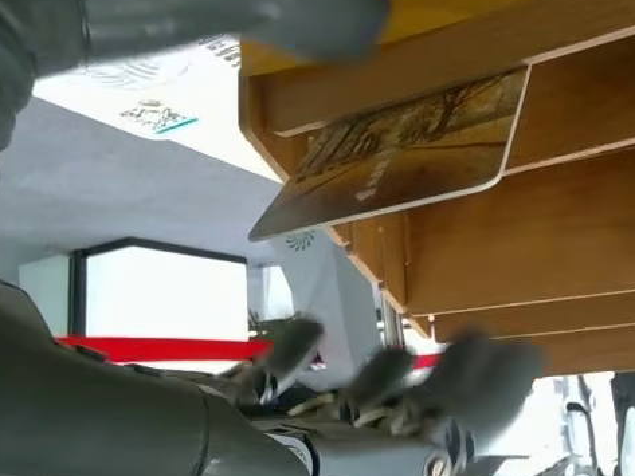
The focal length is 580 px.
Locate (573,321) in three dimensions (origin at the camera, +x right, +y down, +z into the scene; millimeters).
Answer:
(104, 34, 223)

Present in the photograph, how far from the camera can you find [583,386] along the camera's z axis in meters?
2.14

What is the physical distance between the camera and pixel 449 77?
136 mm

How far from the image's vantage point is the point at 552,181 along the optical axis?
0.723 ft

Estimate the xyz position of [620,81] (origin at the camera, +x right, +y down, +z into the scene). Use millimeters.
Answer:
(80, -42, 144)

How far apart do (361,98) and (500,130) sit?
49mm

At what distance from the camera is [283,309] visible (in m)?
4.89

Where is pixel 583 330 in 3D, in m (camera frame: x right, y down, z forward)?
(0.107, 0.037, 0.221)

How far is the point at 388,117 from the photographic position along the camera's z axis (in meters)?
0.14

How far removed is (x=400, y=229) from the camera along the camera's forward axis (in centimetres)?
23.9

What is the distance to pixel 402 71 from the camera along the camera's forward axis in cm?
14.3

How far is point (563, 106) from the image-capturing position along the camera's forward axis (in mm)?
151

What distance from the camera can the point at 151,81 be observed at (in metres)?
0.21

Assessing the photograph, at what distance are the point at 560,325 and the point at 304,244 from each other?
136.2 centimetres

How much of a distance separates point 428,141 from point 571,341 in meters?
0.17

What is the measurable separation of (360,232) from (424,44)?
3.12 inches

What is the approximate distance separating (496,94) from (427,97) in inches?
0.83

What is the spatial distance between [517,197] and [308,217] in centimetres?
13.7
